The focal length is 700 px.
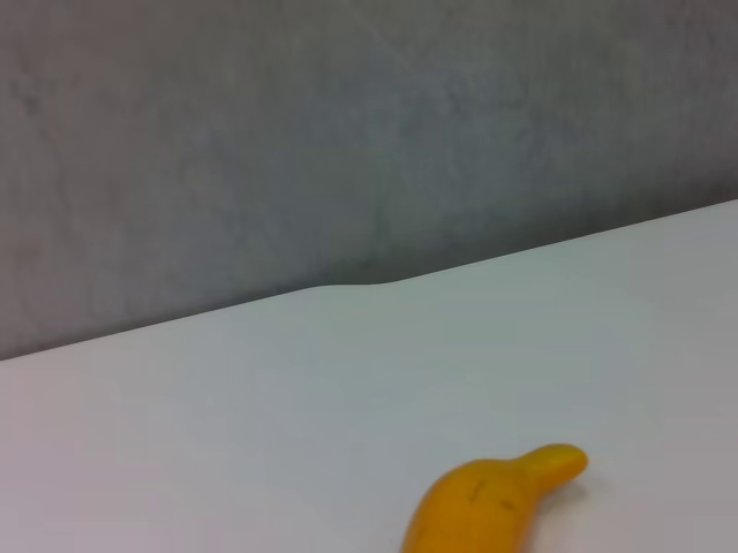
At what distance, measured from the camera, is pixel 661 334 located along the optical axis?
0.379 meters

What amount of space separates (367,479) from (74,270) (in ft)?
0.764

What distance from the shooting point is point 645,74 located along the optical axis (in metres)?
0.502

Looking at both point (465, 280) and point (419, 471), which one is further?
point (465, 280)

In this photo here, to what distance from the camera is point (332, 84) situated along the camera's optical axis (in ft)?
1.453

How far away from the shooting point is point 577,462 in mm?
281

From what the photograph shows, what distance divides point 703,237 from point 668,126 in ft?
0.321

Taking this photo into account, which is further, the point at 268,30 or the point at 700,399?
the point at 268,30

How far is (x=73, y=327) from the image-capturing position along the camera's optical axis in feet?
1.411

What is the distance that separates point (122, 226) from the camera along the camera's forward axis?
0.428m

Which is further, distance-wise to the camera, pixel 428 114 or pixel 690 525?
pixel 428 114

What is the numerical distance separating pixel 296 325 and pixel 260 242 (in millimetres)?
67

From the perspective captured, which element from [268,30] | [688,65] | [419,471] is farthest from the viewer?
[688,65]

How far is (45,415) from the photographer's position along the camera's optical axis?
368mm

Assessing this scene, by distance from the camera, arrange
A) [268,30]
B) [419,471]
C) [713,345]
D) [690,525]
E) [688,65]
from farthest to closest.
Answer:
1. [688,65]
2. [268,30]
3. [713,345]
4. [419,471]
5. [690,525]

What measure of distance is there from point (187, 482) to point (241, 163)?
206mm

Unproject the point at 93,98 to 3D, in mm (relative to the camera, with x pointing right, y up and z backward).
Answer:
(-153, 104, -407)

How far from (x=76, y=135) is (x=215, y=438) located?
19.9 cm

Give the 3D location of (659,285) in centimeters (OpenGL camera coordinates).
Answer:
(17.8, -0.3, -42.4)

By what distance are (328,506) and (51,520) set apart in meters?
0.118

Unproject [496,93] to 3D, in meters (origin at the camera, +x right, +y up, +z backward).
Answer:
(0.091, 0.125, -0.475)

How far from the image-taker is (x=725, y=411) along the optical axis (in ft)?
1.057

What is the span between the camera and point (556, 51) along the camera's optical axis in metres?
0.478
